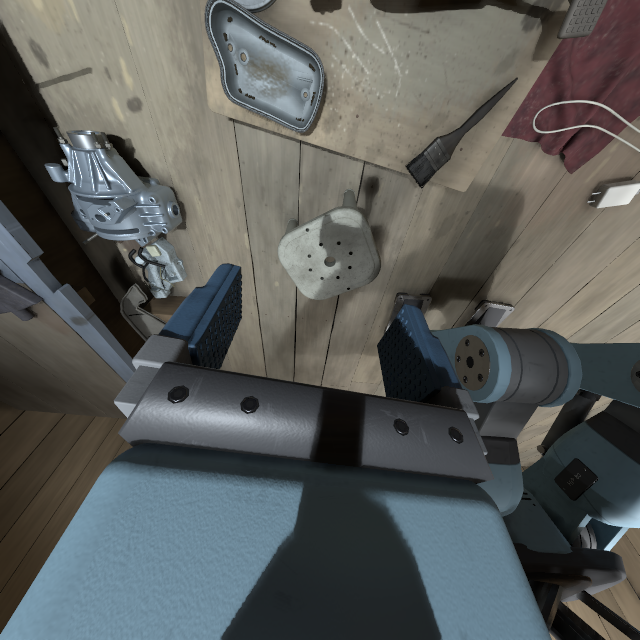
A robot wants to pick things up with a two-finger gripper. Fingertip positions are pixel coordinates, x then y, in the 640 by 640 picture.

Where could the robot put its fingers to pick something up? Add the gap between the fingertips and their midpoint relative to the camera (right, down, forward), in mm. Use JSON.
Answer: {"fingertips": [[437, 130], [452, 162]], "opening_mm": 71, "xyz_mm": [250, -346, 450]}

